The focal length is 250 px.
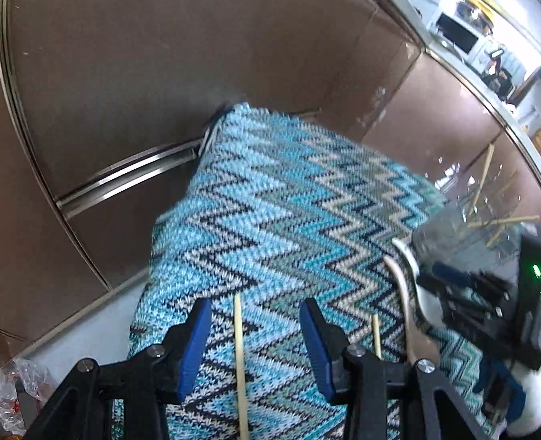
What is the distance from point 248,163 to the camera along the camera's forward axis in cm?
28.5

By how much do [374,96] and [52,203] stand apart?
943mm

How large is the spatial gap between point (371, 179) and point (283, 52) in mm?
240

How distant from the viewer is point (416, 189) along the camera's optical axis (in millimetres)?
397

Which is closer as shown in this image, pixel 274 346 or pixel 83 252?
pixel 274 346

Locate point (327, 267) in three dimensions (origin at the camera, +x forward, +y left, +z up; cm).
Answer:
(24.0, -5.7, -4.7)

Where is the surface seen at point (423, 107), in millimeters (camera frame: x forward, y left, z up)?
(817, -650, 487)

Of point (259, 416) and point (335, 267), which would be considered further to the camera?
point (335, 267)

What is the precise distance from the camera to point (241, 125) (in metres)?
0.325

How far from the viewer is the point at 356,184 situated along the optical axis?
333mm

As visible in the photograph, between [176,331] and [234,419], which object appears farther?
[234,419]

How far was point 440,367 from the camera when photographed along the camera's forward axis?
21.3cm

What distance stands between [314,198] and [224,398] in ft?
0.747

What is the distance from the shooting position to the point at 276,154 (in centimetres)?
31.0

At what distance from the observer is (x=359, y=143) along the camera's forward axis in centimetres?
111.1

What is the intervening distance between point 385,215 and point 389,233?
3.0cm

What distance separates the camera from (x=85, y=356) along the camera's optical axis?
41.8cm

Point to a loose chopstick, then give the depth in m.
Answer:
(242, 390), 0.148 m
